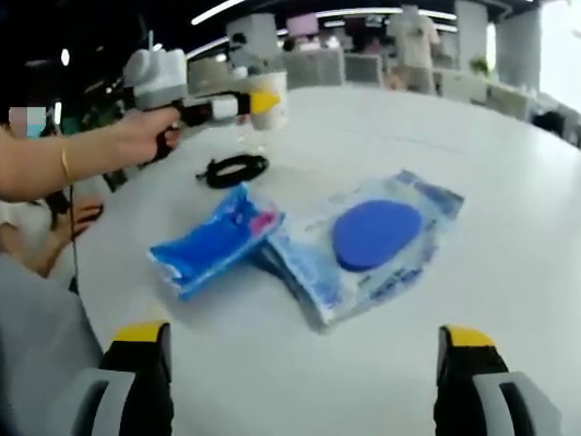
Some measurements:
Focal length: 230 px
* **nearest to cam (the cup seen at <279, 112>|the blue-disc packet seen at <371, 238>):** the blue-disc packet
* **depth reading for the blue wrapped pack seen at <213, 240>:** 22 centimeters
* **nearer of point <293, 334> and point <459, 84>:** point <293, 334>
